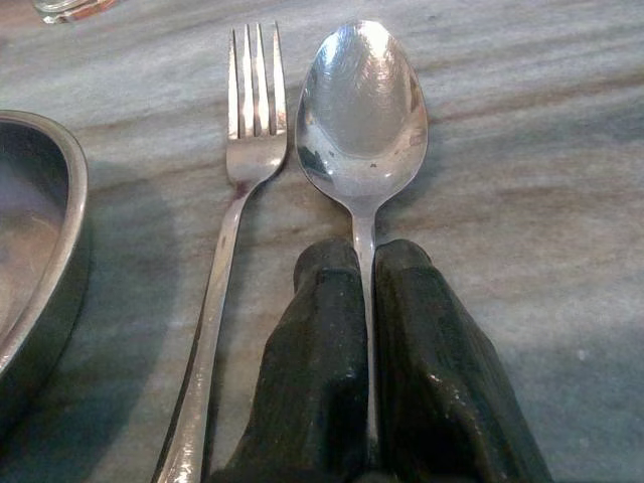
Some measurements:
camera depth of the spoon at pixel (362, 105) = 12.6 cm
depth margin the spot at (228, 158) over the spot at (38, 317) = 5.6 cm
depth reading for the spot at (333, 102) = 12.8 cm
